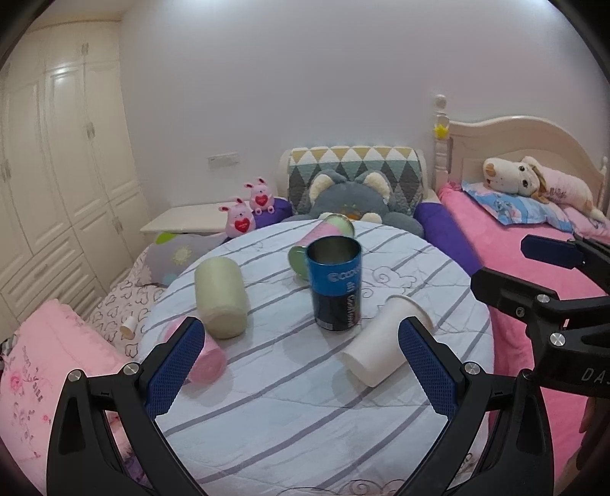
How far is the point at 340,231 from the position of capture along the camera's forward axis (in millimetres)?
401

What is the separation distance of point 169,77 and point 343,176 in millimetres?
1362

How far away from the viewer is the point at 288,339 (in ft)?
0.939

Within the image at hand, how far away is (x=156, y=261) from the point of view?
1.116 metres

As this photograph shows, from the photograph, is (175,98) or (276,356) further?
(175,98)

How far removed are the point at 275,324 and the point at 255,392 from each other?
104 mm

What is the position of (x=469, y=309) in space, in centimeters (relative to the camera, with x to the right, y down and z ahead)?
(24.6, 8.4, 26.8)

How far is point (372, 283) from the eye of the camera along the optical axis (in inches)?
13.87

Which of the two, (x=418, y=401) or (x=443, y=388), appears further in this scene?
(x=418, y=401)

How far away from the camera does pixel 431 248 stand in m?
0.412

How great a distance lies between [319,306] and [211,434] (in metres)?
0.196

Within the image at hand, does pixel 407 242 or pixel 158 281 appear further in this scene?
pixel 158 281

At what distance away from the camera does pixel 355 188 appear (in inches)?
37.14

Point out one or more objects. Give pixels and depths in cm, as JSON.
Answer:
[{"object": "small pink cup", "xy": [208, 358], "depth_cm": 21.9}, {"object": "white paper cup", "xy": [384, 342], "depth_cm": 20.1}, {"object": "blue metal cup", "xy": [335, 284], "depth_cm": 24.6}, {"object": "pink-and-green cup", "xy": [341, 224], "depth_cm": 41.3}, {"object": "pale green cup", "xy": [221, 297], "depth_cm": 28.3}, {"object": "round table", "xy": [289, 419], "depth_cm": 19.2}]

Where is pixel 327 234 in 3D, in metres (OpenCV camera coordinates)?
(0.046, -0.027, 0.384)

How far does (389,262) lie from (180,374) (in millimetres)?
376

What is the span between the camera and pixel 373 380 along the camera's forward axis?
0.191 metres

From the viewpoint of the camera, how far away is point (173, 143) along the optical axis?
1366 millimetres
